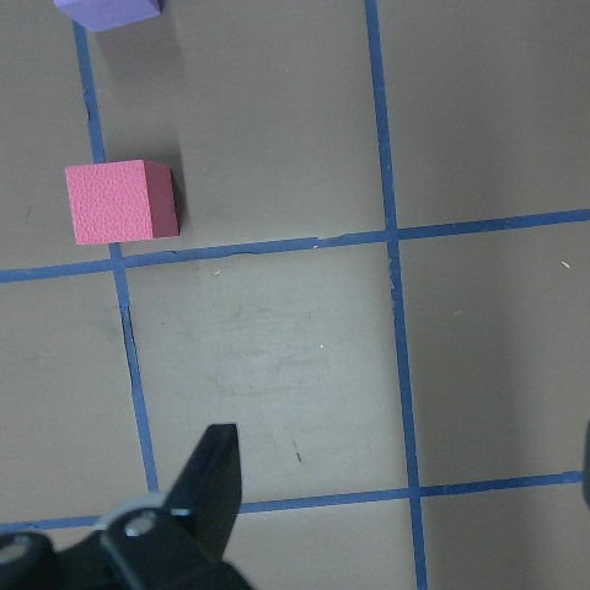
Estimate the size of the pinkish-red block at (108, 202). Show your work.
True size ≈ 7.8 cm
Edge pixels: (70, 206), (173, 196)
Size in pixels = √((173 - 70)² + (206 - 196)²) = 103 px
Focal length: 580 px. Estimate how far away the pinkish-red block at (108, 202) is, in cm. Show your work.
Distance from the camera = focal length × true size / size in pixels = 580 × 7.8 / 103 = 43.9 cm
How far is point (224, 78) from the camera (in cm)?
47.6
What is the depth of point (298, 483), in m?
0.532
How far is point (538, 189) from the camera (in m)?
0.488
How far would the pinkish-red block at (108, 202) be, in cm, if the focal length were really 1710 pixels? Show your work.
Distance from the camera = focal length × true size / size in pixels = 1710 × 7.8 / 103 = 129.5 cm
